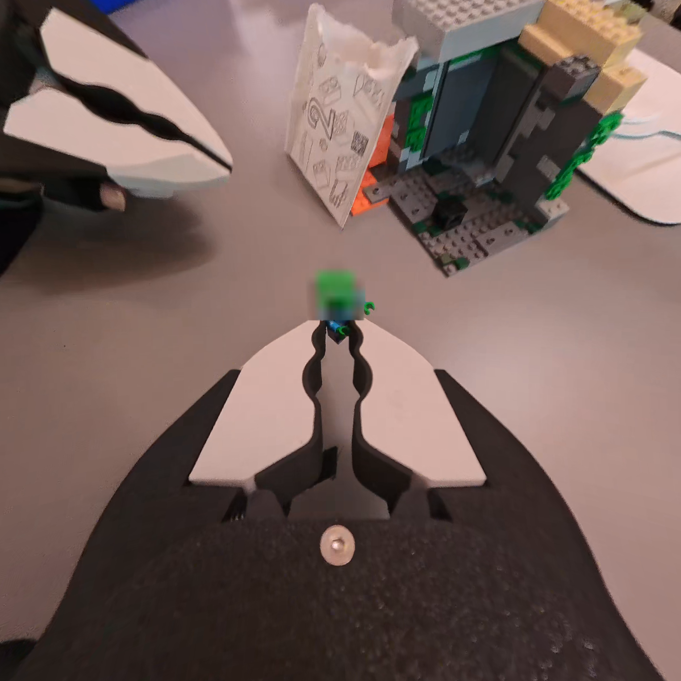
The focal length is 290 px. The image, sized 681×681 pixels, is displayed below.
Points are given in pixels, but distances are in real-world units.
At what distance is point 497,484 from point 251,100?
35.7 cm

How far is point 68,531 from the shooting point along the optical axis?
0.510ft

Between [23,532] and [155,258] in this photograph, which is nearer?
[23,532]

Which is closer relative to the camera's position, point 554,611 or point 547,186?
point 554,611

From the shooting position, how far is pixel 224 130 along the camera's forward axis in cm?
26.2

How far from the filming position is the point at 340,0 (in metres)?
0.33

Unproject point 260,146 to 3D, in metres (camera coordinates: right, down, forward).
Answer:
(-0.071, -0.171, 0.255)

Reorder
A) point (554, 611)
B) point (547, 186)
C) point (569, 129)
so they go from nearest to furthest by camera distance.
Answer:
1. point (554, 611)
2. point (569, 129)
3. point (547, 186)

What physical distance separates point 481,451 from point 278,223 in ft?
0.70

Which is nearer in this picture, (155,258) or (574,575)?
(574,575)

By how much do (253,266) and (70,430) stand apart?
15.2cm

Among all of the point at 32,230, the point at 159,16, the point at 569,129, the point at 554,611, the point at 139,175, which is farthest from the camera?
the point at 159,16

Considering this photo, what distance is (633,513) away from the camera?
15.7 cm

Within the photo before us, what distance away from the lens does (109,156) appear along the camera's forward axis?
13.8 cm

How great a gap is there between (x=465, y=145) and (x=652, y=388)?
8.50 inches

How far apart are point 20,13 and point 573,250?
0.33 meters

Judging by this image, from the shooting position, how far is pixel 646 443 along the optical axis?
169mm

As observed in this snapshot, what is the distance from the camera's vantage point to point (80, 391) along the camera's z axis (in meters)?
0.18

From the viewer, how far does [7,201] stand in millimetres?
190

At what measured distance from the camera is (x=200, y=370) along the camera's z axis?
186mm

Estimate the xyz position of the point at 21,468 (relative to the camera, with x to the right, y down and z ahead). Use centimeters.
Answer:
(-18.5, 7.3, 16.6)

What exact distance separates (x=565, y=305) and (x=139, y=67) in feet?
0.91

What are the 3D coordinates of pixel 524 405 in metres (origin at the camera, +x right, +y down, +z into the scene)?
(0.110, 0.039, 0.177)
